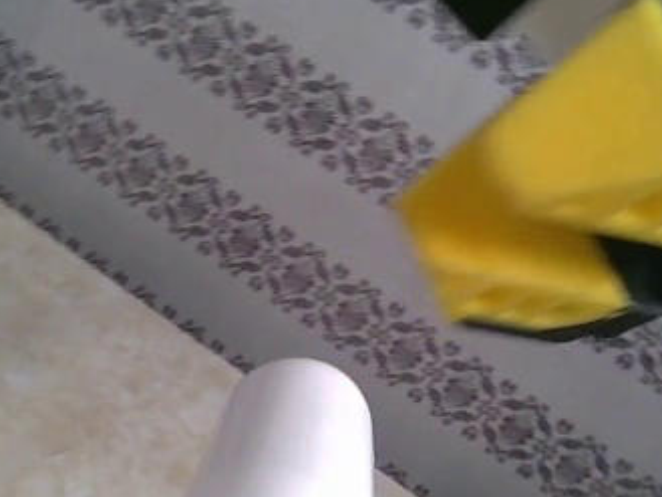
Depth to the spot at (218, 41), please. (Unit: millimetres)
Approx. 703 millimeters.
How far off is the spot at (660, 405) from whoever took this picture? (Unit: millimetres)
Approx. 670 millimeters.
Work out how far the spot at (292, 391) is from the camera's viewpoint. (Unit: millimetres)
Approx. 98 millimeters.
How far apart, point to point, are the spot at (328, 465) and the spot at (660, 405)? (Unit: millimetres)
Approx. 657 millimeters.
How distant is the spot at (39, 308) from the spot at (141, 447)? (Unit: millimetres)
Approx. 151 millimeters.
camera to the spot at (328, 465) longer than camera to the spot at (141, 447)?
No.
